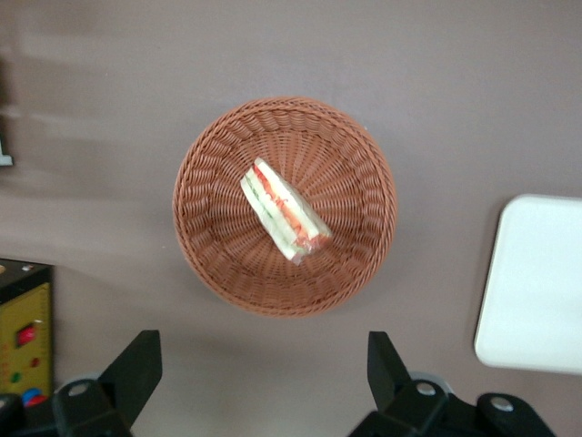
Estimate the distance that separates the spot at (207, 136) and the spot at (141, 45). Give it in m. 0.169 m
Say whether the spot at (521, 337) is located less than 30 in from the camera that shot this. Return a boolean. true
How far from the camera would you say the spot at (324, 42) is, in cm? 47.0 cm
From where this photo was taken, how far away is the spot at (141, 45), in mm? 475 mm
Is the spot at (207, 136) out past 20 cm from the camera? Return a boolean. true
